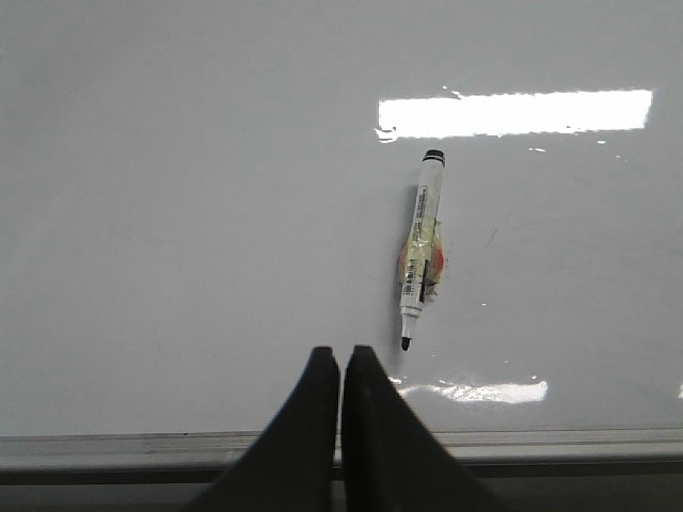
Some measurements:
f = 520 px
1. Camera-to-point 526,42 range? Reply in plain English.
The camera is separated from point 526,42 by 43.1 centimetres.
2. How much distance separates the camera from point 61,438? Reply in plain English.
Seen from the camera, point 61,438 lies at a depth of 31.4 centimetres.
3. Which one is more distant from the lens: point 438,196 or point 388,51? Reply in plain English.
Ranking point 438,196 and point 388,51 by depth, the farther comes out as point 388,51.
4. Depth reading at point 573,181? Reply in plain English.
Point 573,181 appears at a camera distance of 38.5 centimetres.
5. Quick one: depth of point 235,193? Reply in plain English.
The distance from the camera to point 235,193 is 37.8 centimetres.
